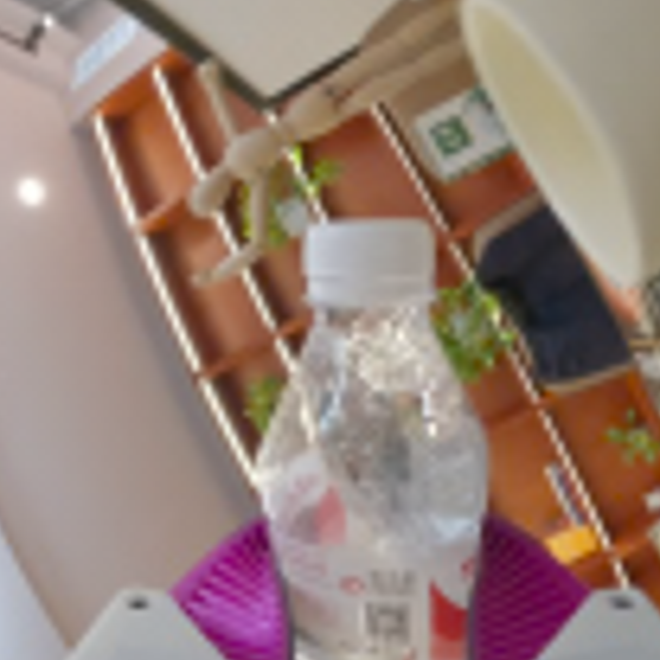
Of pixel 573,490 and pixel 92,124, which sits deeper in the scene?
Pixel 92,124
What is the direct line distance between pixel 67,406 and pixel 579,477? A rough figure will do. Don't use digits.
Two hundred eighteen centimetres
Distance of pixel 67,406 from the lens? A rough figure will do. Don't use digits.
One hundred ninety-six centimetres
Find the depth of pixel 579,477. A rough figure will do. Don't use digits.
Two hundred thirty centimetres
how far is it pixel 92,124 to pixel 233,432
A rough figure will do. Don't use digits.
One hundred eighty-one centimetres
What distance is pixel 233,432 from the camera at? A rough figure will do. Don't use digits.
Two hundred fifty-eight centimetres
